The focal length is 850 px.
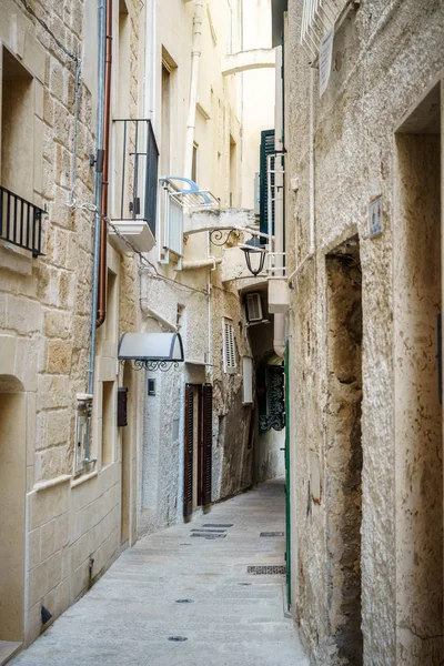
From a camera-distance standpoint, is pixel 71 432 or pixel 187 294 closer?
pixel 71 432

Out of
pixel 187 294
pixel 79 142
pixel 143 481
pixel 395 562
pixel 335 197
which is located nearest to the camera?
pixel 395 562

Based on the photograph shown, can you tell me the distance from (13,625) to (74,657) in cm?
48

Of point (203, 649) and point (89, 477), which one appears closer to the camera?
point (203, 649)

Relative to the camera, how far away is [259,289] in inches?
718

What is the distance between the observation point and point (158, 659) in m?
5.90

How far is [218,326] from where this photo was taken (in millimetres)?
15688

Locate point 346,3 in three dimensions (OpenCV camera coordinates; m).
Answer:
(0.62, -1.65, 4.27)

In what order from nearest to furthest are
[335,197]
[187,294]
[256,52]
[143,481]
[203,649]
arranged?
1. [335,197]
2. [203,649]
3. [143,481]
4. [187,294]
5. [256,52]

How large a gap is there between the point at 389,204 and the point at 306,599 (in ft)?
10.9

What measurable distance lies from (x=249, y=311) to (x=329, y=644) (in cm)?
1349

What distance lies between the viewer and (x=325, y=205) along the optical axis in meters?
5.26

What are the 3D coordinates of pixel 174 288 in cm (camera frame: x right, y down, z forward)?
(-71, -67, 1280)

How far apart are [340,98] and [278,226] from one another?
4.10 meters

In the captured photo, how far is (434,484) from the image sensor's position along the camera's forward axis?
3.39m

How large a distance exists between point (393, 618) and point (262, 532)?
8520mm

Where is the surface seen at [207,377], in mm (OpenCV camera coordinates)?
(-257, 772, 14688)

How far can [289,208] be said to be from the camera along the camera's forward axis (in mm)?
7422

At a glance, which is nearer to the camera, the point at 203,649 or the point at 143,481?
the point at 203,649

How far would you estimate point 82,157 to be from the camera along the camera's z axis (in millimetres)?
7590

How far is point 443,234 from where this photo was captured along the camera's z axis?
280cm

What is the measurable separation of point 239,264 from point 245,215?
1890 mm

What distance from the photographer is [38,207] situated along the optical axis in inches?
245
